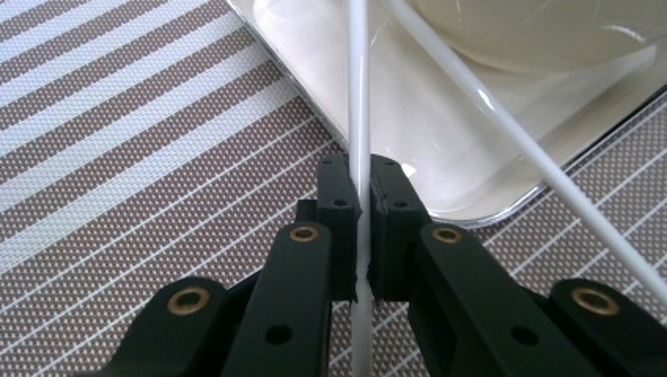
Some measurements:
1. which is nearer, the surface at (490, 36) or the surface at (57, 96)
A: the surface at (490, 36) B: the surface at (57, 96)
A
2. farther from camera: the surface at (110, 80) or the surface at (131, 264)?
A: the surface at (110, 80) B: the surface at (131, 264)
A
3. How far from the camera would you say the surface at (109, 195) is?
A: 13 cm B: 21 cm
A
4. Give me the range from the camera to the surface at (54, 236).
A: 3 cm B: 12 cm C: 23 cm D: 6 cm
B
